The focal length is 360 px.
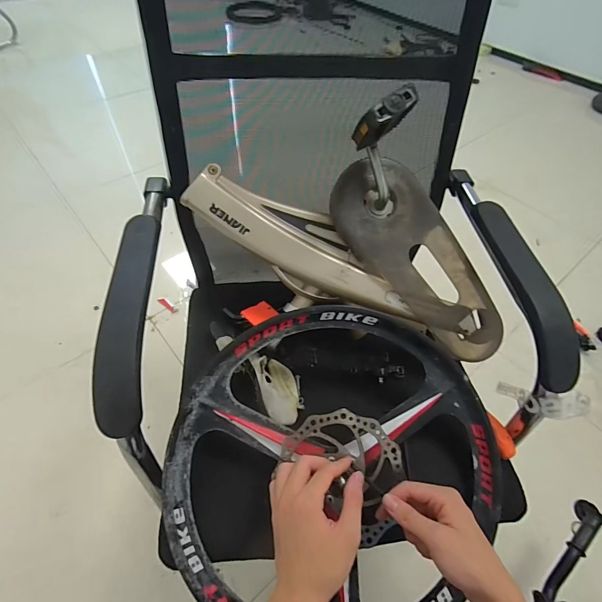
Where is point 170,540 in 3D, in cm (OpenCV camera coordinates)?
(-15.1, 27.8, 41.3)

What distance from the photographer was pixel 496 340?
54.0 cm

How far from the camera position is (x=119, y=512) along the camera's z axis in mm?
846

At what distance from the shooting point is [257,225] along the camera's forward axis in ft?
1.72

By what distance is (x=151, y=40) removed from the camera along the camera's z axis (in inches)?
17.32

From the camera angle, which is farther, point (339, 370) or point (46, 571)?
point (46, 571)

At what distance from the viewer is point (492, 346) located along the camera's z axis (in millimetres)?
541

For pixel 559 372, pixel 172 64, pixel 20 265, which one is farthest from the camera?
pixel 20 265

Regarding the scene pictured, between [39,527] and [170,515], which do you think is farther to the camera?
[39,527]

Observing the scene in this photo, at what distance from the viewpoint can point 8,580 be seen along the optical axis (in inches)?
30.34

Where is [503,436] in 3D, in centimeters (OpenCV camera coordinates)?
(28.2, 18.8, 49.7)

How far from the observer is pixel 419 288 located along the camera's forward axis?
52.1 cm

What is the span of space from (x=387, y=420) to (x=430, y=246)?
258 mm

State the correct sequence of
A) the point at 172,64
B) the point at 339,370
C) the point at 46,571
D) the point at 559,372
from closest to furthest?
1. the point at 559,372
2. the point at 172,64
3. the point at 339,370
4. the point at 46,571

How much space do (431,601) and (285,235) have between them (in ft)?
1.66

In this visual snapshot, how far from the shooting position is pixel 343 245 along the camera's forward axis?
0.54m

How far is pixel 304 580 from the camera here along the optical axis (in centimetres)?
31.7

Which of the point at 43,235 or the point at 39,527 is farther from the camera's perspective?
the point at 43,235

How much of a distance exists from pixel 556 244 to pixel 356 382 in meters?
1.31

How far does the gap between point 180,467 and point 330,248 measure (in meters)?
0.36

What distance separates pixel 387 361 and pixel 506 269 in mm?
212

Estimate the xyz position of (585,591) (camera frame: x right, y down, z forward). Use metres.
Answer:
(0.617, 0.631, 0.773)

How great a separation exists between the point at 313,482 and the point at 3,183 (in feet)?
6.29
